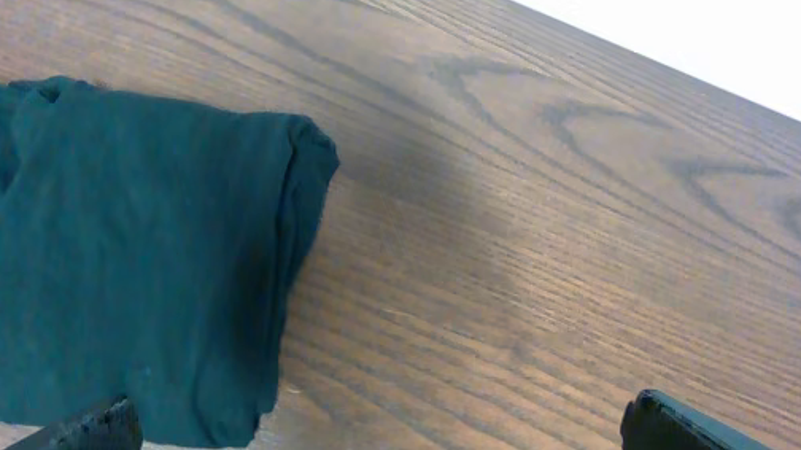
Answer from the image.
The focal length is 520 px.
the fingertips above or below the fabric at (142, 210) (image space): below
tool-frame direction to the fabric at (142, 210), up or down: down
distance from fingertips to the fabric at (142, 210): 0.217 meters
